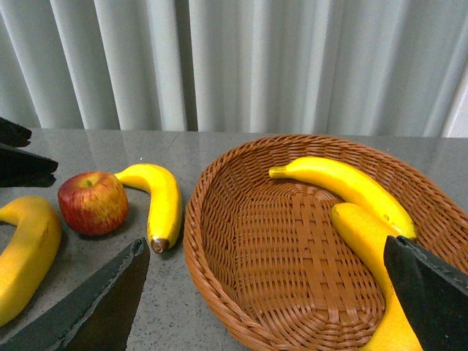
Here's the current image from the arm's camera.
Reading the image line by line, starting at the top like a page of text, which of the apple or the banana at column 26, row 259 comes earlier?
the apple
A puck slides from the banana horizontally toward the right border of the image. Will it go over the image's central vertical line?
yes
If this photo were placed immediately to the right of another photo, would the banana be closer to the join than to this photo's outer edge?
yes
